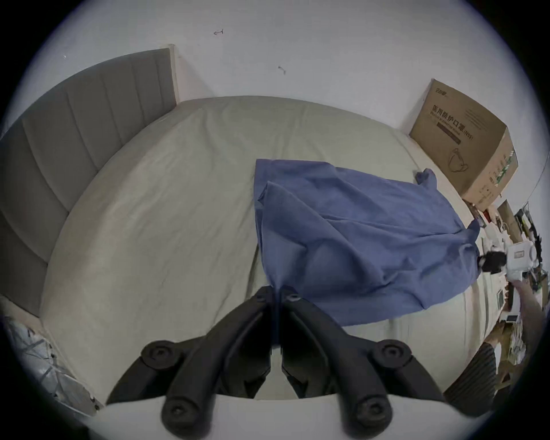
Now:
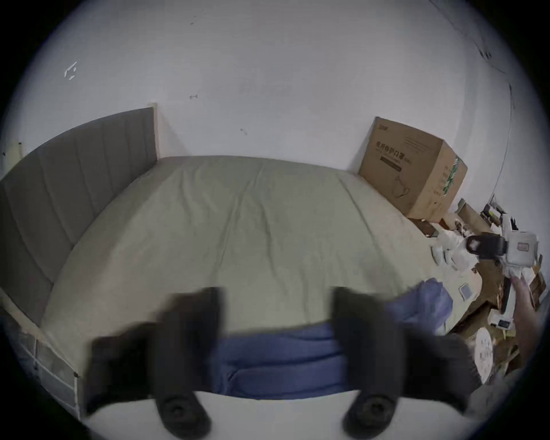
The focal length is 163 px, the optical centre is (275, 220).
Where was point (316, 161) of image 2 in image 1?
[366, 113]
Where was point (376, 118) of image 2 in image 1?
[433, 80]
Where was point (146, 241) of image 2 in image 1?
[148, 195]
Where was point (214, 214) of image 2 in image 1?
[250, 154]
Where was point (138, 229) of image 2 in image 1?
[141, 179]
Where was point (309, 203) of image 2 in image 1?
[373, 156]
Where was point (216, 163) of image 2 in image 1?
[249, 103]
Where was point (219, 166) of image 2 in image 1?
[253, 105]
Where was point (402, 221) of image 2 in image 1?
[458, 200]
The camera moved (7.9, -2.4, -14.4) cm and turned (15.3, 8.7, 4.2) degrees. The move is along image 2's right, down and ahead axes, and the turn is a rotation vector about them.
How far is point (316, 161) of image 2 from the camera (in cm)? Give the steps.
Same point in image 1: (366, 113)
Lens distortion: too large to triangulate
Depth ~ 111.0 cm
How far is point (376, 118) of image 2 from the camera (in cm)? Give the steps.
Same point in image 1: (433, 80)
Lens distortion: too large to triangulate
Depth ~ 91.5 cm
